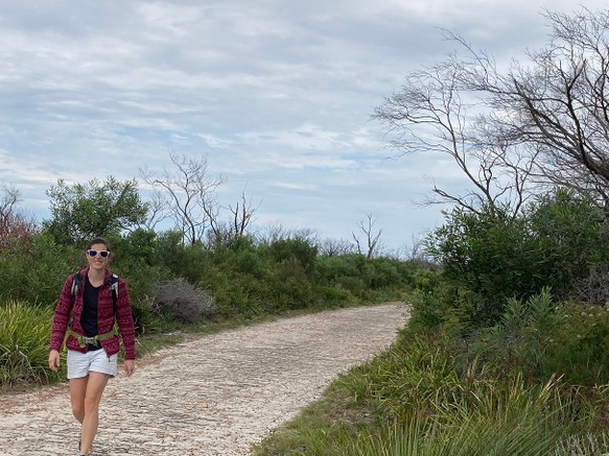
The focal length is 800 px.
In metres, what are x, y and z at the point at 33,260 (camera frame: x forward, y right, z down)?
(13.36, -4.65, 0.55)

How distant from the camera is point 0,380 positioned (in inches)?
361

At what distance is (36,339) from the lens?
10.1 meters

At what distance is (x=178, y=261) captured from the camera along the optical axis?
18.1 meters

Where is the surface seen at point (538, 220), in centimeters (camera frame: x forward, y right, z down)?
(1039, 294, -8)

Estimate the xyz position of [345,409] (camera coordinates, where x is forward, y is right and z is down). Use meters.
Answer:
(8.74, 0.45, 2.00)

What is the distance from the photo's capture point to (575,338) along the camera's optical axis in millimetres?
7339

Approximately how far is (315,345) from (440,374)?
20.1ft

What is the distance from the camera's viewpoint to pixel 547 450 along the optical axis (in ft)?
15.0

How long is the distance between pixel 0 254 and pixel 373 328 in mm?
8609

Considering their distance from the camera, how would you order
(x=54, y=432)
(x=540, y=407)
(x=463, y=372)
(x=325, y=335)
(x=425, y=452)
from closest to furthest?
(x=425, y=452), (x=540, y=407), (x=54, y=432), (x=463, y=372), (x=325, y=335)

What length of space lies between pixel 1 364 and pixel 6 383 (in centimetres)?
45

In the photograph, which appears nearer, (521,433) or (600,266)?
(521,433)

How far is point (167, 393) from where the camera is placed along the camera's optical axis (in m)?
9.45

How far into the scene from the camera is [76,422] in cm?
779

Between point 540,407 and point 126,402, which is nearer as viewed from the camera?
point 540,407

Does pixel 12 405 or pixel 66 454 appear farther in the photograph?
pixel 12 405

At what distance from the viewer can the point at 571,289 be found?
397 inches

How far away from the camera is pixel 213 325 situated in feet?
54.7

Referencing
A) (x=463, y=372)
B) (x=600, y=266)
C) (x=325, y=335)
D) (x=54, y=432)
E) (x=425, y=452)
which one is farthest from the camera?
(x=325, y=335)

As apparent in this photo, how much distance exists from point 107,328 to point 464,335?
567 centimetres

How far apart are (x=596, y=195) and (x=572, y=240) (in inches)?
119

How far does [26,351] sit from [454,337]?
18.2 ft
